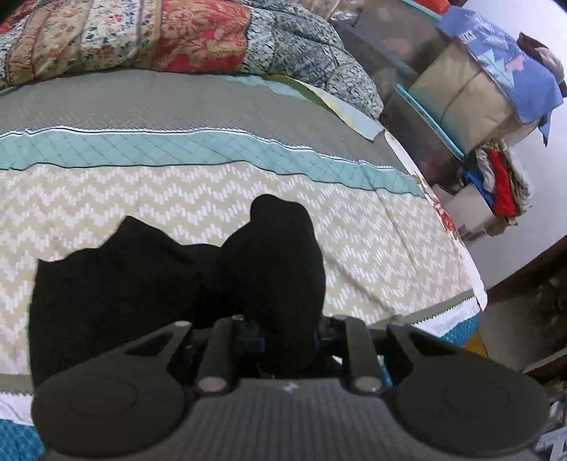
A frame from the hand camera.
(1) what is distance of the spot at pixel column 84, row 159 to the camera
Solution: Around 26.8 centimeters
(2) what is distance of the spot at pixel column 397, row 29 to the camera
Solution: Around 77.9 centimeters
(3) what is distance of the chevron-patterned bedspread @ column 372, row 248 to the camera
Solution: Around 41.1 centimeters
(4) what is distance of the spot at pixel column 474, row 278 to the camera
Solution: Around 55.9 centimeters
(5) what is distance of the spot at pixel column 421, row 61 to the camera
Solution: Around 74.0 centimeters
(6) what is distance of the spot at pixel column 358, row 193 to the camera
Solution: Around 48.8 centimeters
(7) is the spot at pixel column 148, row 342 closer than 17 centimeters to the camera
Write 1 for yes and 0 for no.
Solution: 1
